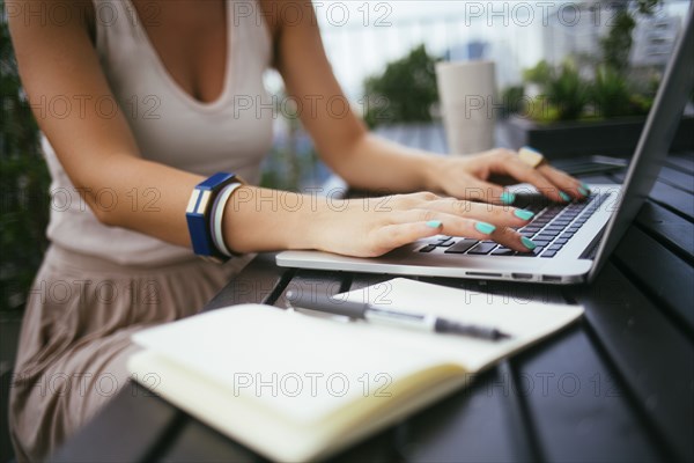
**depth from camera for the pen near (x=391, y=316)
Give it in inches.**
20.2 inches

**Could you tell me whether the white travel mug near (x=467, y=104) would fit into a gap 1 inch wide? Return a boolean.**
false

**What is the true 3D distance from the laptop keyboard near (x=539, y=230) to the white travel mug near (x=467, y=104)? Give it in inches.**
21.3 inches

**Looking at this photo, what's the depth of the laptop keyboard near (x=539, y=230)? Give it in inches.**
27.0 inches

**How long is the white travel mug near (x=467, y=104) in reality? Give it in inches.**
5.2 inches

**Tell me how long the pen near (x=391, y=316) is, end to end. Give it in inches.**
5.5 inches

